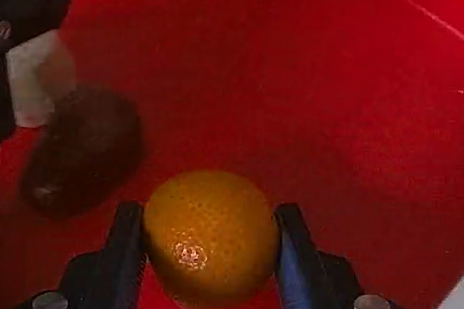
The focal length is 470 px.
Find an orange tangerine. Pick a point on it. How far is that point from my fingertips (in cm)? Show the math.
Where the fingertips would meet: pixel (208, 222), depth ≈ 12.9 cm
Orange tangerine: pixel (213, 236), depth ≈ 10.0 cm
Forward = object depth - fingertip depth = 10.0 - 12.9 = -2.9 cm
Right of the fingertips ≈ 0.1 cm
Down from the fingertips ≈ -0.5 cm
Straight-line distance = √(forward² + right² + down²) = √((-2.9)² + 0.1² + (-0.5)²) = 2.9 cm
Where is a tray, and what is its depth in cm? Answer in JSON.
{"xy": [286, 38], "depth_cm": 18.8}
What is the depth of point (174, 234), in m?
0.102
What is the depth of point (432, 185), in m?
0.142
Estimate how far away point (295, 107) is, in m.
0.167
